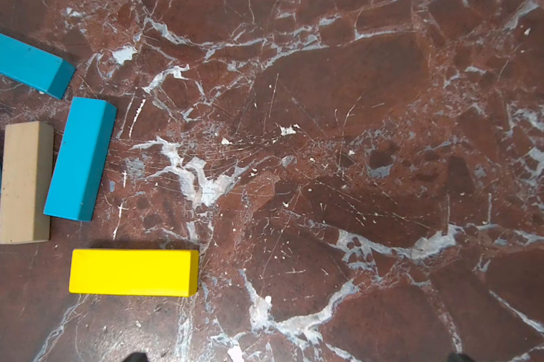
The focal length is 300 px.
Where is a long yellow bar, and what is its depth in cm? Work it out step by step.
Position in the image: (133, 272)
Endpoints: (70, 271), (198, 273)
Size in pixels = sqrt((198 - 70)**2 + (273 - 271)**2) = 128 px
Physical size ~ 9.6 cm
Distance = focal length * physical size / size in pixels = 300 * 9.6 / 128 = 22.5 cm
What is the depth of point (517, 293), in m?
0.209
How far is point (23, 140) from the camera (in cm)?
24.4
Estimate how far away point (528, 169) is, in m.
0.219
